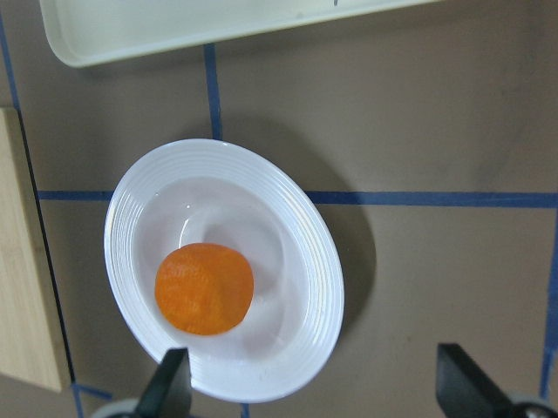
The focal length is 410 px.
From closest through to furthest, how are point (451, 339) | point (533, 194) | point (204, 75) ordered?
1. point (533, 194)
2. point (451, 339)
3. point (204, 75)

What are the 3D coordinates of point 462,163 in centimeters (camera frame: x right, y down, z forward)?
(12.0, -3.0, 26.9)

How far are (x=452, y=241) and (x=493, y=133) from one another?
0.077 metres

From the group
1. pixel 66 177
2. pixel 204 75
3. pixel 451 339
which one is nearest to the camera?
pixel 451 339

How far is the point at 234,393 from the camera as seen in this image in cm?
35.4

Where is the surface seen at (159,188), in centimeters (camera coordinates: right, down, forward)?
(-10.1, -1.7, 34.0)

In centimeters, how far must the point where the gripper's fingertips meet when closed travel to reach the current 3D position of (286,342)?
18.1

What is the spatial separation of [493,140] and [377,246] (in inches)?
4.19

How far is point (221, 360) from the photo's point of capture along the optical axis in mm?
361

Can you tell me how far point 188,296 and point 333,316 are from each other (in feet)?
0.355

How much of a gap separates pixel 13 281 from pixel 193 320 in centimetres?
30.2

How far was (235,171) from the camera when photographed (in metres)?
0.303

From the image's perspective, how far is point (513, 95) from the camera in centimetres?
24.9

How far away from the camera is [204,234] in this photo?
35.8cm

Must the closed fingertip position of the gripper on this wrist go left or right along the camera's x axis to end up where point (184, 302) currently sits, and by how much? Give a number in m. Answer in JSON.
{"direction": "left", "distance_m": 0.084}

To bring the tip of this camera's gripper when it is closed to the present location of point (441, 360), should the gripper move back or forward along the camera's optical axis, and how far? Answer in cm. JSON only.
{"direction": "back", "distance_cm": 1.8}

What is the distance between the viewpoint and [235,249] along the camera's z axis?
350 millimetres

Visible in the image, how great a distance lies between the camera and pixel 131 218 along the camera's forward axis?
35.7 cm

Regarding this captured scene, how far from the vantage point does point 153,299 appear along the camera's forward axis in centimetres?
37.6

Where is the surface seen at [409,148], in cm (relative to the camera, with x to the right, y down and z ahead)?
(8.9, -4.2, 28.0)

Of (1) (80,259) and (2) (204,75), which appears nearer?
(2) (204,75)

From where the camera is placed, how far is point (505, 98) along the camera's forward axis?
9.87 inches

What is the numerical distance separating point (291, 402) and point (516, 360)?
19.3cm

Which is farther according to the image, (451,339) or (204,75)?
(204,75)

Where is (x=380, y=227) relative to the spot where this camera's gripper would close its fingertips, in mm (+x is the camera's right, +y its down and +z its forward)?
(62, -44, 140)

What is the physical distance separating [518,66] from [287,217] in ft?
0.574

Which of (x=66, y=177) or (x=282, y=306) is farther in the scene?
(x=66, y=177)
